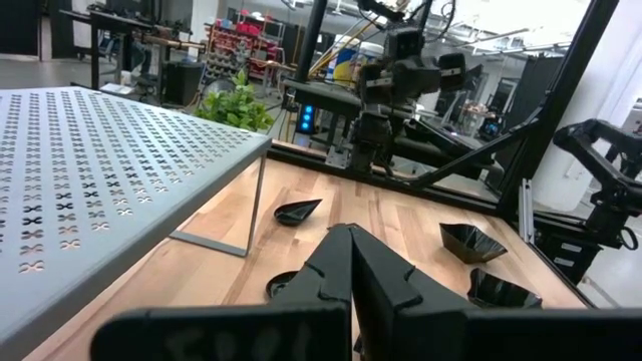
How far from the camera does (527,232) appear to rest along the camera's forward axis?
25.93 inches

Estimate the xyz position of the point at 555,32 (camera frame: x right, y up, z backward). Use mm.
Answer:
(2473, 1615, -3431)

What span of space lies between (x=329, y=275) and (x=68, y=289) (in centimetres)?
10.0

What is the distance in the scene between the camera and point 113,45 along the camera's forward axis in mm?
3460

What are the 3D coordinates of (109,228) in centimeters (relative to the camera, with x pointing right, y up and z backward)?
(-9.6, -2.0, -14.4)

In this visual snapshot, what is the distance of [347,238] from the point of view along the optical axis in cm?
9.5

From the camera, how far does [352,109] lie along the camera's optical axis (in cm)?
107.7

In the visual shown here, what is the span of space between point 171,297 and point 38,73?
13.492ft

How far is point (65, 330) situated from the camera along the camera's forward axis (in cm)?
25.5

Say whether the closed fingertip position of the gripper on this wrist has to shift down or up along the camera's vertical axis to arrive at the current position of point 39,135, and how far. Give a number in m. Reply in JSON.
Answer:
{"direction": "up", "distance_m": 0.050}

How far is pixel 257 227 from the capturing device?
48.1 centimetres

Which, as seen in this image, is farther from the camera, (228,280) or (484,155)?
(484,155)

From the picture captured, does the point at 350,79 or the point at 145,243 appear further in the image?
the point at 350,79

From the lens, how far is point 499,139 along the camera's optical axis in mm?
712

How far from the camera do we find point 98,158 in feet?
0.654

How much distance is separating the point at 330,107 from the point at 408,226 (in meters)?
0.625

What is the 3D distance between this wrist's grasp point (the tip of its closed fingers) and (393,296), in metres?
0.046

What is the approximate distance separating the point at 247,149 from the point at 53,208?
0.154 meters

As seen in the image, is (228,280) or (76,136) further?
(228,280)

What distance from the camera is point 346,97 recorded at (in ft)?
3.551

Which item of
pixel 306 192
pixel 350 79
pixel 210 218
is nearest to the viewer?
pixel 210 218

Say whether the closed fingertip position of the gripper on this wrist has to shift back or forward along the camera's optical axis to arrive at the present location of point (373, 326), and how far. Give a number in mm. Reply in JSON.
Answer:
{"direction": "back", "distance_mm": 33}

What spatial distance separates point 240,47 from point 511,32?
10.166ft

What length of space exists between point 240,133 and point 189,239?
181mm

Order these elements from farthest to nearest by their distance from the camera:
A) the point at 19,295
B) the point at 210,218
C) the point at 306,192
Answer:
the point at 306,192 > the point at 210,218 > the point at 19,295

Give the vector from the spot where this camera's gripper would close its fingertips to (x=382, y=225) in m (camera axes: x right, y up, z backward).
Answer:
(0.094, -0.054, -0.466)

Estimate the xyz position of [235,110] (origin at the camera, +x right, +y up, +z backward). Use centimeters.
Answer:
(-17.5, 14.4, -63.9)
